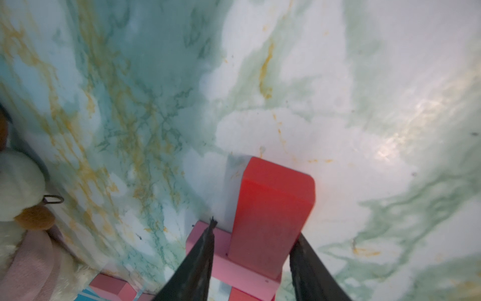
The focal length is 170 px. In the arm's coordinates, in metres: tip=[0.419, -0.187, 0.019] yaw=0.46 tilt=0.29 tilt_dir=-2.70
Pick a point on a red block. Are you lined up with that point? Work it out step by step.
Red block: pixel (278, 190)
Where the gripper would land: (248, 236)
Offset right in the image ≈ 0.014 m
Offset up in the image ≈ 0.042 m
Image right, in the arm's axes = (cos(yaw), sin(yaw)) = (cos(0.46), sin(0.46)) = (0.896, 0.444)
Image up, in the arm's axes = (-sin(yaw), cos(yaw)) = (-0.444, 0.896)
Move = offset right × image right + offset up × image up = 0.014 × (0.896, 0.444) + 0.042 × (-0.444, 0.896) = (-0.006, 0.044) m
Goal = tip + move = (0.419, -0.187) + (-0.006, 0.044) = (0.413, -0.143) m
Length of the move = √((-0.006)² + 0.044²) = 0.044 m
Lined up (within 0.02 m)? 0.044 ≥ 0.02, so no
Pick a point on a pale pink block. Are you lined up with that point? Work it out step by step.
Pale pink block: pixel (261, 286)
Where the gripper would land: (248, 236)
Offset right in the image ≈ 0.010 m
Offset up in the image ≈ -0.027 m
Image right, in the arm's axes = (cos(yaw), sin(yaw)) = (cos(0.46), sin(0.46)) = (0.896, 0.444)
Image up, in the arm's axes = (-sin(yaw), cos(yaw)) = (-0.444, 0.896)
Move = offset right × image right + offset up × image up = 0.010 × (0.896, 0.444) + (-0.027) × (-0.444, 0.896) = (0.021, -0.020) m
Goal = tip + move = (0.419, -0.187) + (0.021, -0.020) = (0.440, -0.207) m
Length of the move = √(0.021² + (-0.020)²) = 0.029 m
Lined up (within 0.02 m)? 0.029 ≥ 0.02, so no
